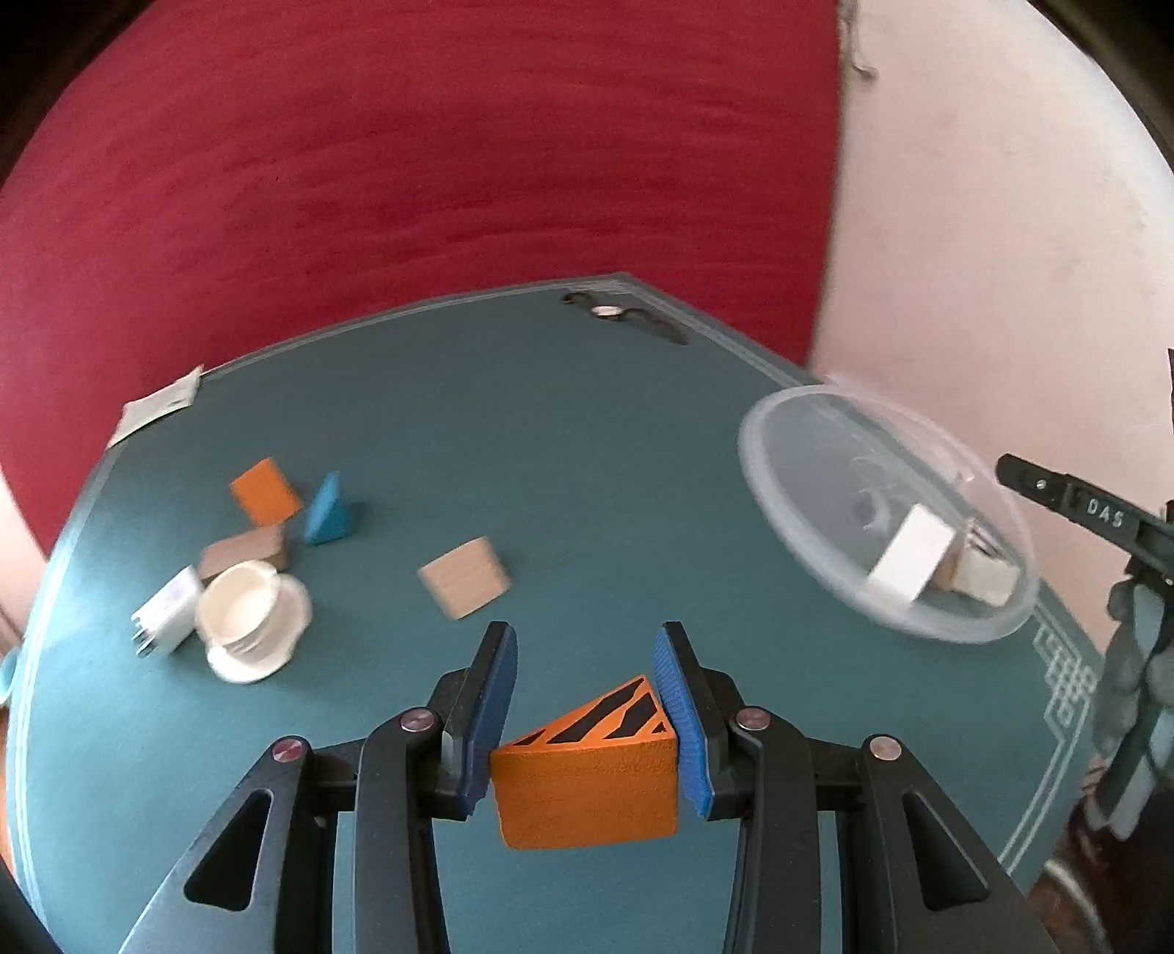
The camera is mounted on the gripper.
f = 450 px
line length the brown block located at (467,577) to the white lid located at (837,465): 10.1 in
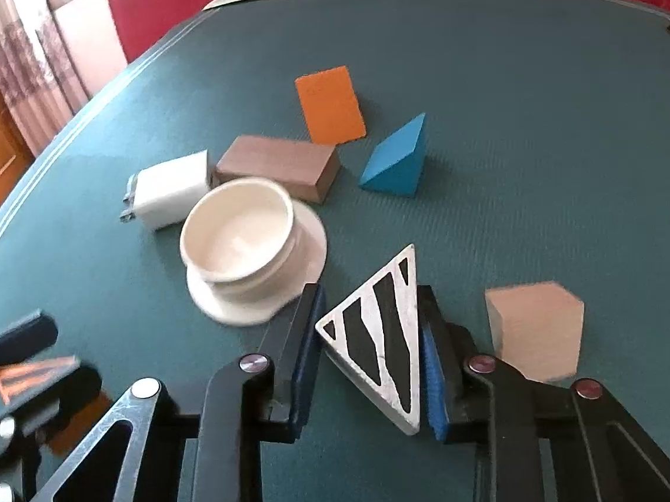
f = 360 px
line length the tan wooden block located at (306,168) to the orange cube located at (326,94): 2.0 in
